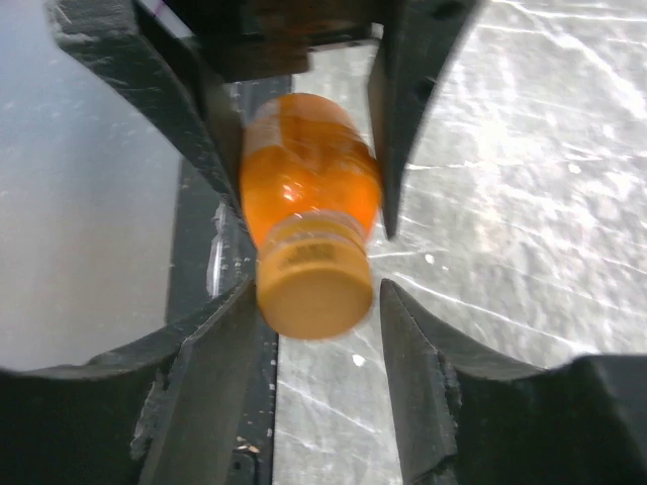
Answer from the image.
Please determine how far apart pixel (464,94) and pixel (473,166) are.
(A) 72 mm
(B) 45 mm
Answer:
A
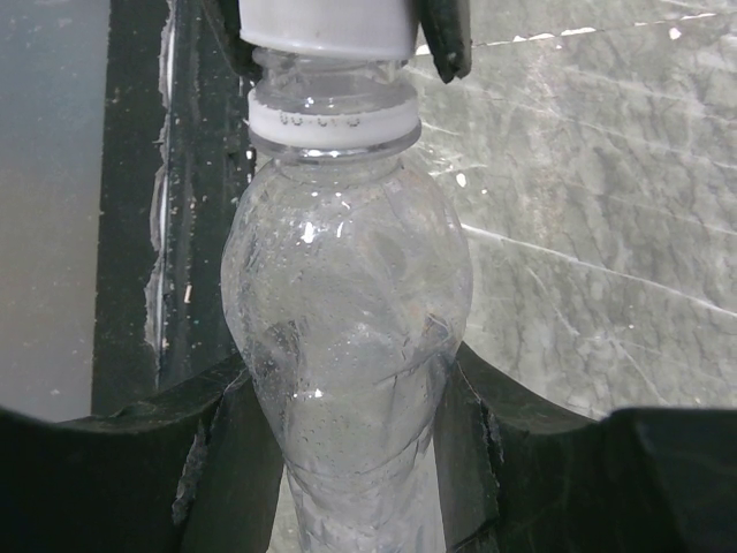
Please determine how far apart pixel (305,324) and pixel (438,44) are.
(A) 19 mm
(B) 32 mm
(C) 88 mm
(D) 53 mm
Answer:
D
